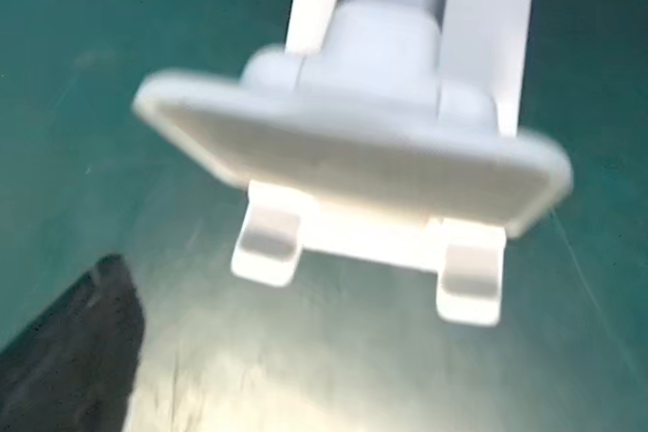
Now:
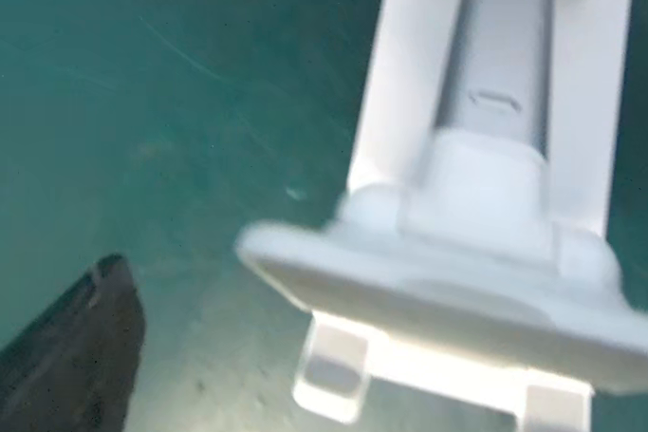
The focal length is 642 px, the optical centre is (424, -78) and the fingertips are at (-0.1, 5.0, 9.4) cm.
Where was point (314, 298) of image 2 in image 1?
[225, 153]
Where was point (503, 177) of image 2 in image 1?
[397, 39]
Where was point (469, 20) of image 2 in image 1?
out of view
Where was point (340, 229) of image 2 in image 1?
[251, 81]
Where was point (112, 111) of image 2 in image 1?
[52, 25]
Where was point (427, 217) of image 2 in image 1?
[324, 74]
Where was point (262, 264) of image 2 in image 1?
[161, 110]
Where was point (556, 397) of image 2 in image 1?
[474, 252]
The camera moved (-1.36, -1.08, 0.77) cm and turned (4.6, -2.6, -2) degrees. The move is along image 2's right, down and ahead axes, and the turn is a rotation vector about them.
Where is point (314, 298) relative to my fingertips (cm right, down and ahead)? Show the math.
In image 1: (225, 153)
Lens distortion: small
Corrected for the turn = (225, 153) rotated by (-4.6, 2.6, 2) degrees = (242, 203)
Parallax in y = 203 - 298 = -95 px
Pixels from centre = 203 - (-78) = 281 px
Depth = (focal length · move down - pixels from centre · move ahead) / parallax = (642 · (-1.08) - 281 · 0.77) / (-95) = (-693.36 - 216.37) / (-95) = -909.73 / (-95) = 9.6 cm
Right of the camera ≈ -1.7 cm
Down from the camera ≈ 5.3 cm
Offset = (right, down, depth) - fingertips = (-1.7, 5.3, 9.6) - (-0.1, 5.0, 9.4) = (-1.6, 0.3, 0.2) cm
Between the fingers? yes
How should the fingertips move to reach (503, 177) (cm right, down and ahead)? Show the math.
In image 1: (397, 39)
Lens distortion: small, but non-square pixels can throw off triangulation
Depth ≈ 10.3 cm
Right of the camera ≈ 1.3 cm
Down from the camera ≈ 3.8 cm
Offset = (right, down, depth) - fingertips = (1.3, 3.8, 10.3) - (-0.1, 5.0, 9.4) = (1.4, -1.2, 0.9) cm
Between the fingers? maybe
